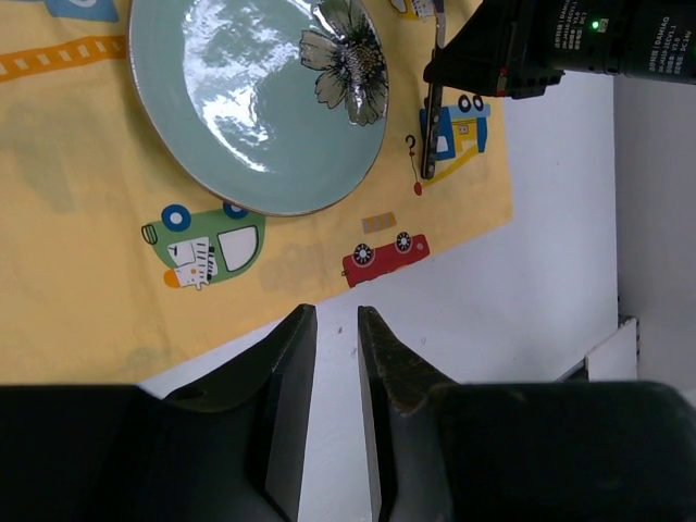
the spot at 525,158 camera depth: 52 cm
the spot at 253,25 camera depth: 29 cm
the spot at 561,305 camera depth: 61 cm
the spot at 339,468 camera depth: 38 cm
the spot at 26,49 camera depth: 23 cm
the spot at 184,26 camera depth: 27 cm
